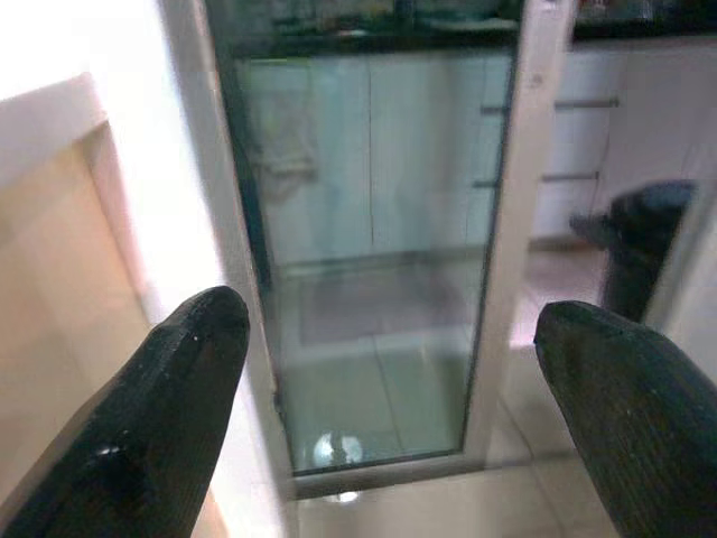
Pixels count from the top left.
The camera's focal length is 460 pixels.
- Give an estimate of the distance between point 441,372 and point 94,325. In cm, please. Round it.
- approx. 63 cm
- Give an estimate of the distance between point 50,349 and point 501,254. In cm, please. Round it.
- approx. 59 cm
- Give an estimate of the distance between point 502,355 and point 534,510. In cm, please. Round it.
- approx. 30 cm
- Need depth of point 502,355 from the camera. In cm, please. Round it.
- approx. 79 cm
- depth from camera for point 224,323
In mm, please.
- approx. 85 mm
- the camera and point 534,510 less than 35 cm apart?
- no
